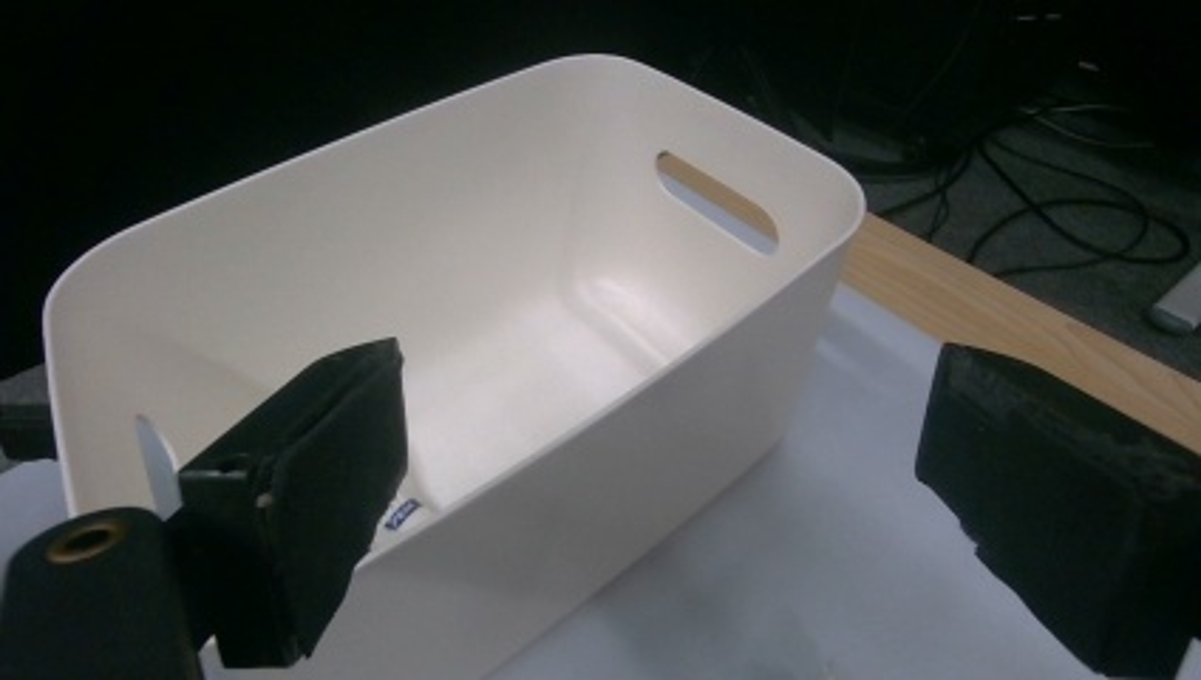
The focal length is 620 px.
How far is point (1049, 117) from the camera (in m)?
1.621
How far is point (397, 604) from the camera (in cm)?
16.3
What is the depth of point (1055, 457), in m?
0.067
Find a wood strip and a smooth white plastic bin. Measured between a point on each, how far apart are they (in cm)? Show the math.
Wood strip: at (947, 298), depth ~ 40.7 cm
Smooth white plastic bin: at (485, 233), depth ~ 33.9 cm
Gap in the image plane ~ 29.5 cm
Depth gap = 40.7 - 33.9 = 6.8 cm
Straight-line distance = sqrt(gap in the image plane**2 + depth gap**2) = sqrt(29.5**2 + 6.8**2) = 30.3 cm
